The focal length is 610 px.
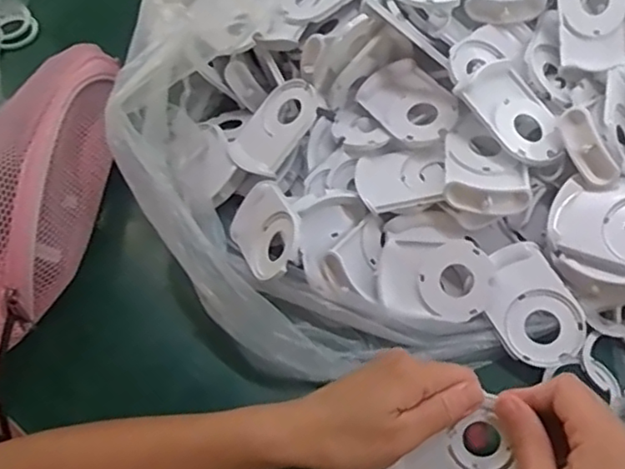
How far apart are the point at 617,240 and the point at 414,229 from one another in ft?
0.454

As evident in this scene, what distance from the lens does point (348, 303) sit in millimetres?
451

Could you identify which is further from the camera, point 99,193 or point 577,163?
point 99,193

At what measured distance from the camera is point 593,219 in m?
0.433

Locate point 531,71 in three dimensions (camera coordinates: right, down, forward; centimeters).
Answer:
(16.5, -12.3, 46.5)

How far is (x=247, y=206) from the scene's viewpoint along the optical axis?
0.489 meters

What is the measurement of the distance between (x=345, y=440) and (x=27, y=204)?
0.905 ft

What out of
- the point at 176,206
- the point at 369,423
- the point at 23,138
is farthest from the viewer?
the point at 23,138

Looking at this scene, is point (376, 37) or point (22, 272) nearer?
point (22, 272)

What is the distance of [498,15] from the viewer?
1.555 feet

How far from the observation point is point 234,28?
0.523 meters

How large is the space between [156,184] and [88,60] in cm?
18.7

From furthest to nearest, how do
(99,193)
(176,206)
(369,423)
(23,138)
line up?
(99,193), (23,138), (176,206), (369,423)

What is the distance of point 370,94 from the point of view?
1.643 ft

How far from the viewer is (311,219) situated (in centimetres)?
46.2

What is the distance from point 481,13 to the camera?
47.6 cm

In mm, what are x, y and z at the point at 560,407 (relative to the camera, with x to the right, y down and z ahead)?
(135, 94, 336)

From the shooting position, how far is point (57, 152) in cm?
46.4

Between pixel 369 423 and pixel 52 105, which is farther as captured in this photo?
pixel 52 105

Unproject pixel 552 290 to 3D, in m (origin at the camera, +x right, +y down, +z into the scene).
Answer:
(0.169, 0.040, 0.433)

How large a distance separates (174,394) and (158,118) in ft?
0.698

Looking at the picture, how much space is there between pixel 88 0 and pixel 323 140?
44.8 cm

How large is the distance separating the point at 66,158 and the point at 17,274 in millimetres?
98
